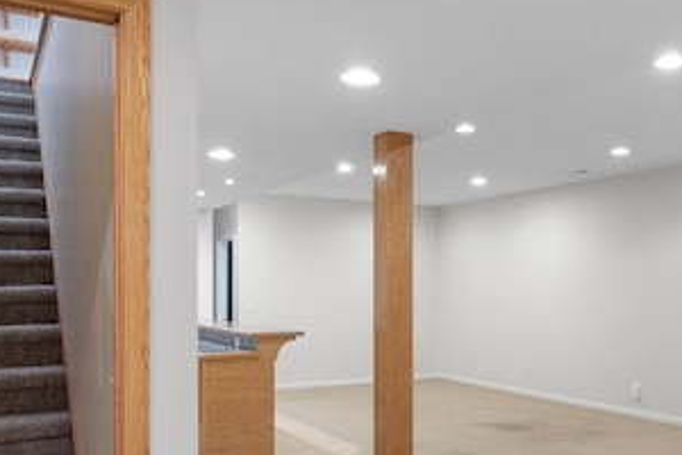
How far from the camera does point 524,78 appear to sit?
3025 millimetres

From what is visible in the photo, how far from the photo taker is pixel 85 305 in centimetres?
287

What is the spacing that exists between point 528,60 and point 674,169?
173 inches

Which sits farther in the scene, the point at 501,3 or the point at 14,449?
the point at 14,449

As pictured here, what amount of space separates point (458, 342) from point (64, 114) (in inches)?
270

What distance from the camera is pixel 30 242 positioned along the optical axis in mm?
4060

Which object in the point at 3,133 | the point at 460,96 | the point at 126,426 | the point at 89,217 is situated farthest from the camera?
the point at 3,133

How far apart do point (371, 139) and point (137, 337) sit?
290cm

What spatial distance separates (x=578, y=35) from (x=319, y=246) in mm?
7065

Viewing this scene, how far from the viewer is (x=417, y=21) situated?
2463 mm

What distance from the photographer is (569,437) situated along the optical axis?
5.80 m

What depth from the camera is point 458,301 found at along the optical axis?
961cm

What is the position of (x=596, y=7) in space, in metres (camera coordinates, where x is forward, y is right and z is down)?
(2.23, 0.80, -0.68)

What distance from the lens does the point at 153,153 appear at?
6.09ft

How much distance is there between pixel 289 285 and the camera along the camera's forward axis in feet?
30.3

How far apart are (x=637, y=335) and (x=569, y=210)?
66.0 inches

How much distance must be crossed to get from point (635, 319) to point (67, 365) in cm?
535

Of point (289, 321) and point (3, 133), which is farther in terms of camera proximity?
point (289, 321)

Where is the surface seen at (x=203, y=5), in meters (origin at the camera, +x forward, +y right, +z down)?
(2.48, -0.41, -0.69)

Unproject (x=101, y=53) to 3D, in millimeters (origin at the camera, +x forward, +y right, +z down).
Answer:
(2662, -773, -564)

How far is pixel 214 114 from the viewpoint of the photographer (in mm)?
4122

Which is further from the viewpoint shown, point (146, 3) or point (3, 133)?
point (3, 133)

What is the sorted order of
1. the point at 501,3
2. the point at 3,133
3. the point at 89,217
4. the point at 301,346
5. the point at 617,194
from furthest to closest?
the point at 301,346 > the point at 617,194 > the point at 3,133 > the point at 89,217 > the point at 501,3
